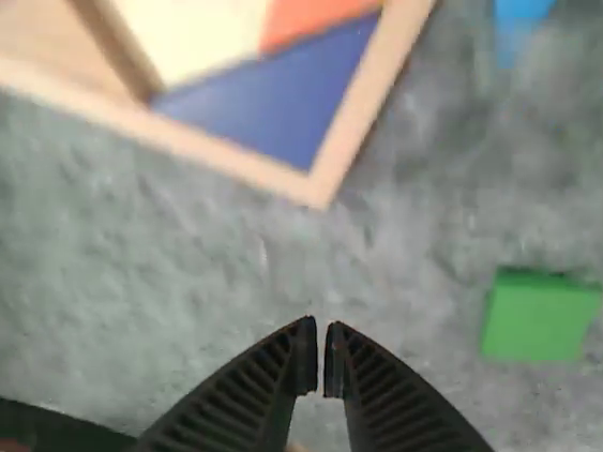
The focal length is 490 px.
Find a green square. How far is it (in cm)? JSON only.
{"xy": [541, 313], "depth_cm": 17.4}
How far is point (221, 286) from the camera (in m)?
0.191
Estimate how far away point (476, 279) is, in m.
0.179
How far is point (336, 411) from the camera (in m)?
0.240
